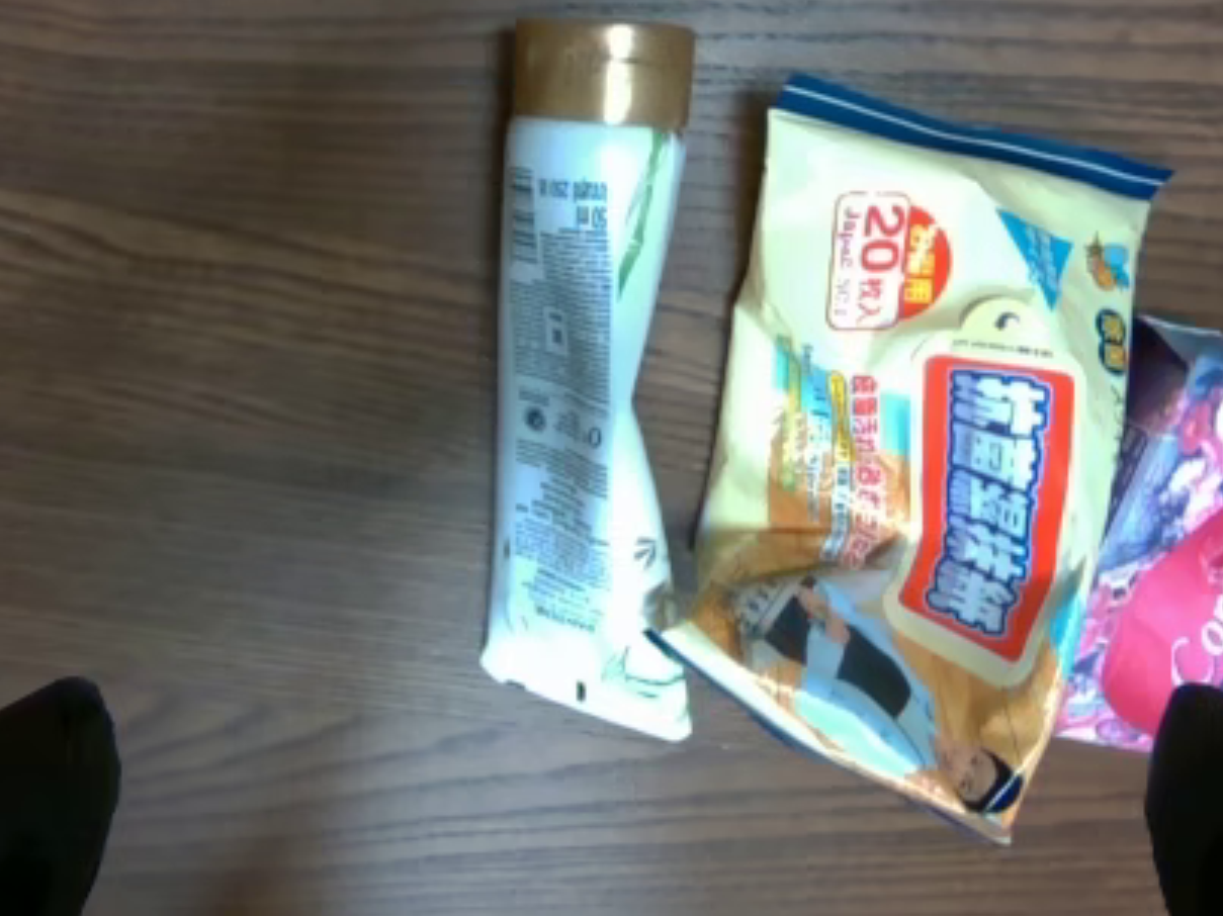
Width-wise, the yellow packet at (933, 310) comes in at 11 cm.
